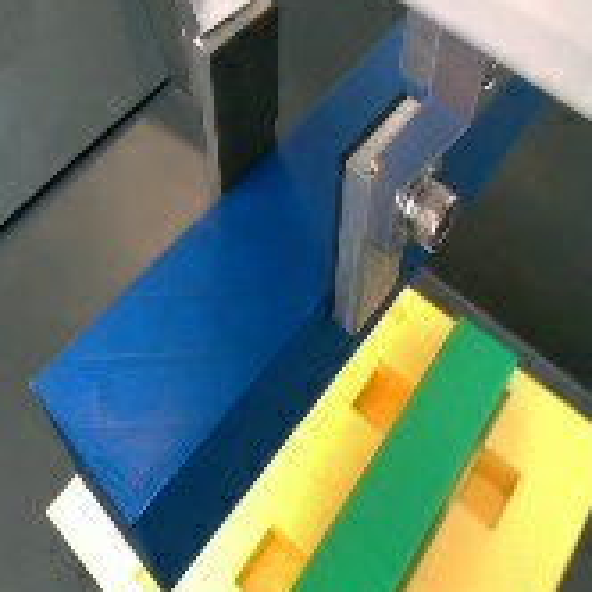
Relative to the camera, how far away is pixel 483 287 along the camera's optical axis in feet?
1.374

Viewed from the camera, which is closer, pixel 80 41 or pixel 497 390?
pixel 497 390

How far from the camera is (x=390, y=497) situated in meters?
0.275

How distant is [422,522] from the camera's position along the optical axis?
268 mm

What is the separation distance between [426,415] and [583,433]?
9.7 centimetres

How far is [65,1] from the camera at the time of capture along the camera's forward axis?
52.3 centimetres

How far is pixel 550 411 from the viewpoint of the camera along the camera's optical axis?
12.86 inches

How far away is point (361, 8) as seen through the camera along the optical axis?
0.394 meters

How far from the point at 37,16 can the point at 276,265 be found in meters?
0.476

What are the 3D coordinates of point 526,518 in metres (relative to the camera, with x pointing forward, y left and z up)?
(0.296, -0.123, -0.090)

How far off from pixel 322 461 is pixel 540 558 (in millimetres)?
119

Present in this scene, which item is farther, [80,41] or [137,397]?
[80,41]

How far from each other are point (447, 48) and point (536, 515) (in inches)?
9.83

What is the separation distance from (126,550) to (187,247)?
0.650 feet

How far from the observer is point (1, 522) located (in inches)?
13.83

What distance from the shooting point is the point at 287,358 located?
12.8cm

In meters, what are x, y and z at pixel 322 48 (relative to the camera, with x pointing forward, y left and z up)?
(0.438, -0.020, 0.141)

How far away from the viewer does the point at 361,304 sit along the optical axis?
4.96 inches

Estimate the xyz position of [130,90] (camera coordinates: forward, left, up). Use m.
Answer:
(0.550, 0.163, 0.150)

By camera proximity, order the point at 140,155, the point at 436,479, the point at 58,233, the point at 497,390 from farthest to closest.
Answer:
the point at 140,155 > the point at 58,233 > the point at 497,390 > the point at 436,479

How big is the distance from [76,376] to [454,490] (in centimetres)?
22.5

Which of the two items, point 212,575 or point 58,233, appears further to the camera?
point 58,233

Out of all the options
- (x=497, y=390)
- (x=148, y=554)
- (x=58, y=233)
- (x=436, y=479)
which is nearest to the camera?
(x=148, y=554)
